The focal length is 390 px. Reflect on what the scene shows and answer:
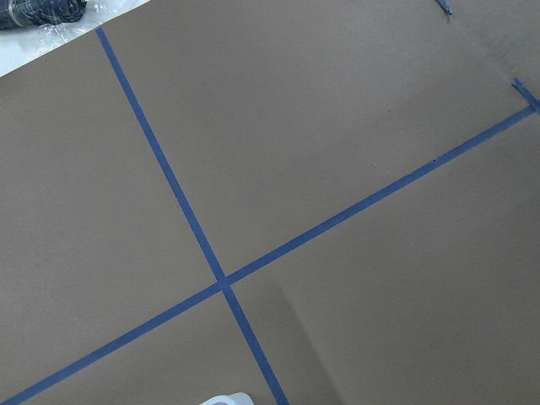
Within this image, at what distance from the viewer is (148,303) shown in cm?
41.2

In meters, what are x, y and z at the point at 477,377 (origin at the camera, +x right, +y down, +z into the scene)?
(0.190, 0.159, 0.360)

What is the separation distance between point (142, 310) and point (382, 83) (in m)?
0.372

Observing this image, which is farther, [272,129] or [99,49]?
[99,49]

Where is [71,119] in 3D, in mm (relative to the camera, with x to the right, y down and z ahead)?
(-251, -108, 494)

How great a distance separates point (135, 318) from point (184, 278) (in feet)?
0.211

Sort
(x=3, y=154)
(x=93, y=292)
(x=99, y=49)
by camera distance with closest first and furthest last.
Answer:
(x=93, y=292) → (x=3, y=154) → (x=99, y=49)

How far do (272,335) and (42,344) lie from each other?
0.243 m

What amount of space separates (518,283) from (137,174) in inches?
16.59

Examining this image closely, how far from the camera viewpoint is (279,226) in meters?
0.424

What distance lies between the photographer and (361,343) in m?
0.379

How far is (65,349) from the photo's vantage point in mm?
406

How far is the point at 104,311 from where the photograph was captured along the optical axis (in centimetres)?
41.4

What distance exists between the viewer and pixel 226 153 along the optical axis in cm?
45.7

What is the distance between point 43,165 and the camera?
0.477m

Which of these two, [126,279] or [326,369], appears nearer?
[326,369]

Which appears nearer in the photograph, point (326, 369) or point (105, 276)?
point (326, 369)

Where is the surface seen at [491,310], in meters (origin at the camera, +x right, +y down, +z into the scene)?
(0.213, 0.101, 0.377)

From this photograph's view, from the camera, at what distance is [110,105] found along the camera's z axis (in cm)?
49.4

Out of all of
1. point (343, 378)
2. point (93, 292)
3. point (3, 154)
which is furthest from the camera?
point (3, 154)

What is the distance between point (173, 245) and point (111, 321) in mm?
100

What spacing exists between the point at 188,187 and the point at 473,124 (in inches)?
12.91

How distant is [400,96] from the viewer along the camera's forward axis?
457mm
